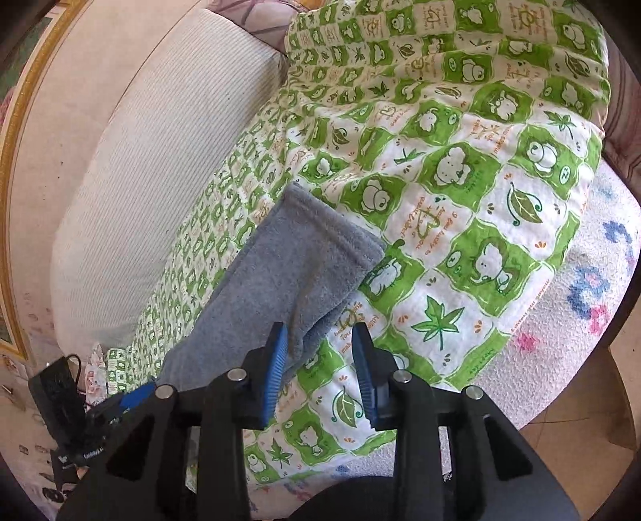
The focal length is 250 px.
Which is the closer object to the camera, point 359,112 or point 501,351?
point 501,351

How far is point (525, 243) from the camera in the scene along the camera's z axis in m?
0.091

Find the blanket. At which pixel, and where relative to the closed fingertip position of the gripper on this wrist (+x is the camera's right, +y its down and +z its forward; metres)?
(460, 168), offset (0.081, -0.092, -0.011)

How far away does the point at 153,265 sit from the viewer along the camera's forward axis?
62.0 centimetres

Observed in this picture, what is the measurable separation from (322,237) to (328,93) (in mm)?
240

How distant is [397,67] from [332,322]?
0.234 meters

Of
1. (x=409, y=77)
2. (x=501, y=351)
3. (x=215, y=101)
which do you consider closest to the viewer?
(x=501, y=351)

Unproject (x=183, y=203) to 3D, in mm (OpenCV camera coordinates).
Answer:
(-354, -160, 564)

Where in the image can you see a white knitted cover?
[561,328]

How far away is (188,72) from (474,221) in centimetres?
63.3

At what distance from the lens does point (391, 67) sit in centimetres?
17.7

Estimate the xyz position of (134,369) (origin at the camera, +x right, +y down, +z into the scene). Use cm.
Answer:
(-60.3, 34.6, 58.6)

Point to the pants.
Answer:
[296, 264]

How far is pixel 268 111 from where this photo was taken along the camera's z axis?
399mm

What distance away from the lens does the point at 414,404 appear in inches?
2.43

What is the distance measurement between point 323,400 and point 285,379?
1.45 inches

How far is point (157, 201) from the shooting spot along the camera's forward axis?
529 mm

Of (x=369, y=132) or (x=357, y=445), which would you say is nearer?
(x=357, y=445)

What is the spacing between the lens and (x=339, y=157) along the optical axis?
0.715ft

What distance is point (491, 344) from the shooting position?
0.310 ft
